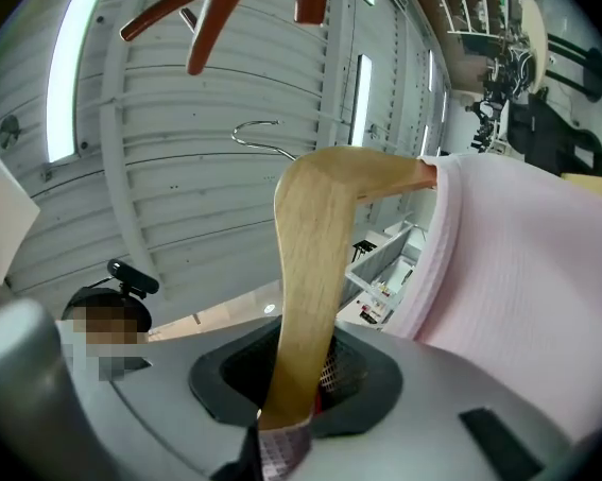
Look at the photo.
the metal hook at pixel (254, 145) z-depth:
1.28 m.
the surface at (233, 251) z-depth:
1.69 m.
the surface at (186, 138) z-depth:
0.95 m.
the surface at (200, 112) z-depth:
0.92 m.
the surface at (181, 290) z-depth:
1.43 m.
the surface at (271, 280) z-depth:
2.15 m.
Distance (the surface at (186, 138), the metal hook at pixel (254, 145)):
0.58 m.
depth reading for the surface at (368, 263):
1.42 m.
